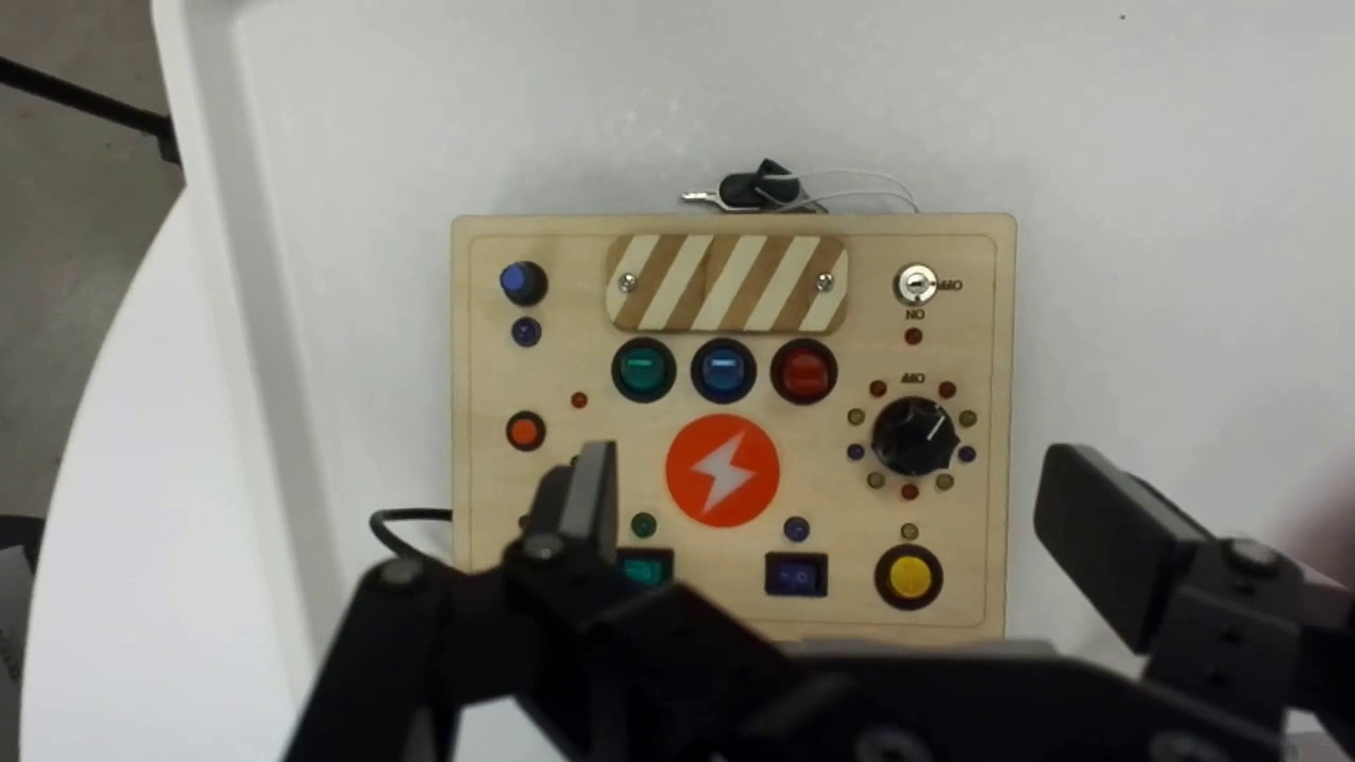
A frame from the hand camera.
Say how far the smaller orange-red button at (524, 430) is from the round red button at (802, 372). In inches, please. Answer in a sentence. distance from the smaller orange-red button at (524, 430) to the round red button at (802, 372) is roughly 3.9 inches
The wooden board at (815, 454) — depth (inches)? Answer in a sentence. In this image, the depth of the wooden board at (815, 454) is roughly 10.6 inches.
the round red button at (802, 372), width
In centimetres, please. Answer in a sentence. The round red button at (802, 372) is approximately 2.2 centimetres in width.
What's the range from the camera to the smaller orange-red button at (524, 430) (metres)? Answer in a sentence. The smaller orange-red button at (524, 430) has a depth from the camera of 0.274 metres.
